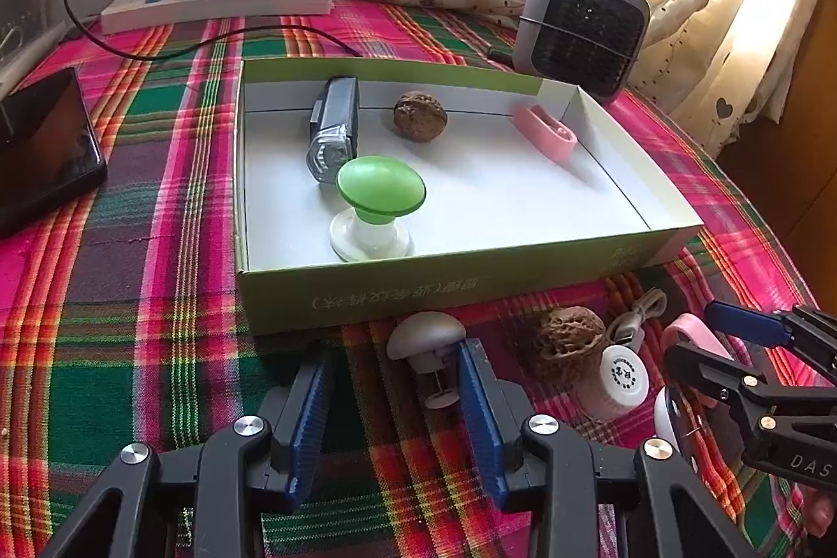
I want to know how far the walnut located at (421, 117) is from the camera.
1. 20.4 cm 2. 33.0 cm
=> 1
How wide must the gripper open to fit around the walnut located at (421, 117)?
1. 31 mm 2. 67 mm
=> 1
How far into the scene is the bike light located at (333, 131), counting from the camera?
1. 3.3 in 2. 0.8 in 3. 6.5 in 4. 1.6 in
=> 3
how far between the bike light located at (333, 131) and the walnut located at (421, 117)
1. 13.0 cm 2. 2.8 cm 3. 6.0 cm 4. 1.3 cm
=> 3
